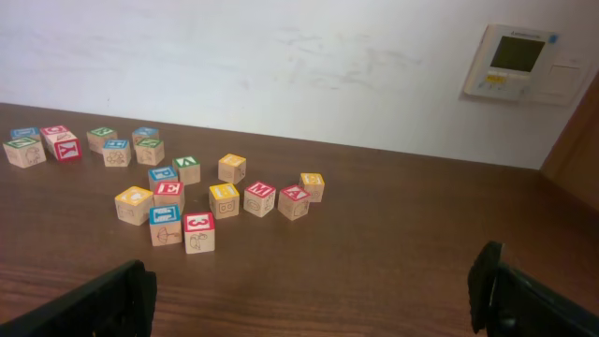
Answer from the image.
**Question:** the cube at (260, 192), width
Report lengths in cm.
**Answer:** About 4.0 cm

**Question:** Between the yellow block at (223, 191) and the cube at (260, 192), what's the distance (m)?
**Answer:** About 0.047 m

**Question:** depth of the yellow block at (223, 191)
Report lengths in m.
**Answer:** About 0.383 m

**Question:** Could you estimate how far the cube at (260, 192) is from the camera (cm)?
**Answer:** About 39.2 cm

